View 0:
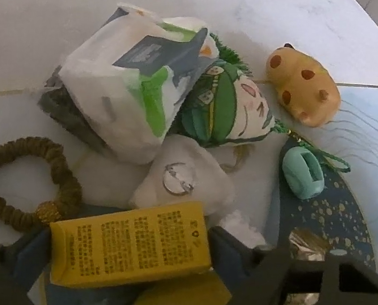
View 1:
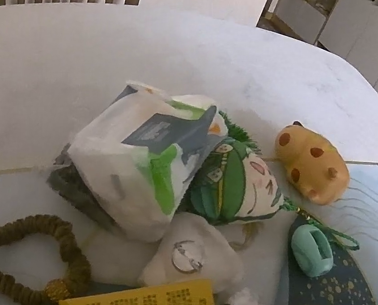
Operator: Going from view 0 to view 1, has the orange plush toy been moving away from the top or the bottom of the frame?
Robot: the top
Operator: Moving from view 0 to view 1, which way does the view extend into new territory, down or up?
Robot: up
